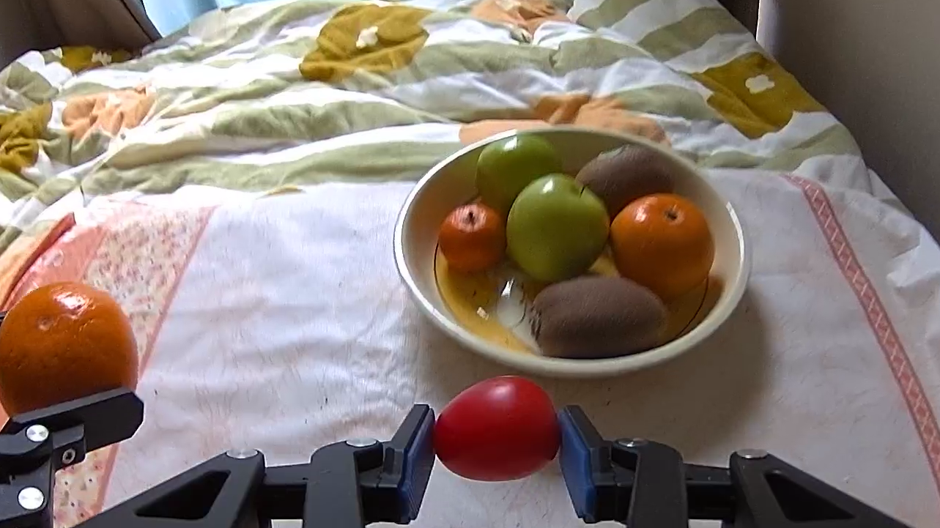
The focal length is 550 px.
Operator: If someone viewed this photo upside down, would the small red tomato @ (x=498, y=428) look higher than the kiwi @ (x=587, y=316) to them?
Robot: yes
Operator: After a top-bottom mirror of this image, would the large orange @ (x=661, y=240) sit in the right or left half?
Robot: right
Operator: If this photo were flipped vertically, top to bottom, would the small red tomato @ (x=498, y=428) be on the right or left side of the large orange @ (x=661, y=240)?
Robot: left
